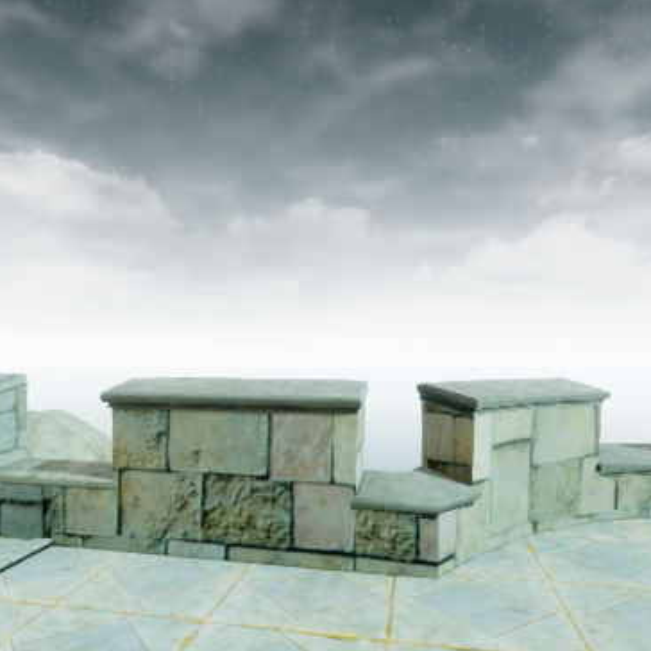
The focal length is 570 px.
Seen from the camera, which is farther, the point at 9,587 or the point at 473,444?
the point at 473,444

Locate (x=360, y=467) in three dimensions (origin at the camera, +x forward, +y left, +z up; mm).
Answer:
(4967, -297, -1295)

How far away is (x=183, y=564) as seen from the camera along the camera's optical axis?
473 centimetres

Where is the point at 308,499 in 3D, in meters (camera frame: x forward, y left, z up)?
(4.74, 0.15, -1.52)

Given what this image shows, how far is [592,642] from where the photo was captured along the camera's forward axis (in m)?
3.57

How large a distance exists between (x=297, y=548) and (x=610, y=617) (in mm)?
2365

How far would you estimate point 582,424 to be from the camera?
6.17 m

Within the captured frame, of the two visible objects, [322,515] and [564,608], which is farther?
[322,515]

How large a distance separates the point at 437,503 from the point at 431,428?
100 centimetres

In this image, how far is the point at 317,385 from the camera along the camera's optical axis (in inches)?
201

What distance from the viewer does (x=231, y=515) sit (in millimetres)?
4843

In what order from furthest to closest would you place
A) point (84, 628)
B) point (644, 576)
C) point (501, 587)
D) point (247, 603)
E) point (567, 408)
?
point (567, 408) > point (644, 576) > point (501, 587) > point (247, 603) > point (84, 628)

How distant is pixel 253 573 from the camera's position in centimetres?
457

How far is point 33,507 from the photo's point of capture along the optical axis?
203 inches

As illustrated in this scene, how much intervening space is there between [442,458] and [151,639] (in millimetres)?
2977

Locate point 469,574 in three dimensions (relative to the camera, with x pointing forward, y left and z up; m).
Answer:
(4.65, -1.18, -2.11)

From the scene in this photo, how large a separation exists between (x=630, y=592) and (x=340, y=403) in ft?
8.70

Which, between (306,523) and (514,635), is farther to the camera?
(306,523)

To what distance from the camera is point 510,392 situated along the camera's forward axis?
18.5ft

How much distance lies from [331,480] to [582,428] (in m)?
3.05

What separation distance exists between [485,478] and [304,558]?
1.80m

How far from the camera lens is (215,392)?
194 inches

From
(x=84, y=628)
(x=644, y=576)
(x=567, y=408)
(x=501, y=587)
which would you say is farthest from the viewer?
(x=567, y=408)
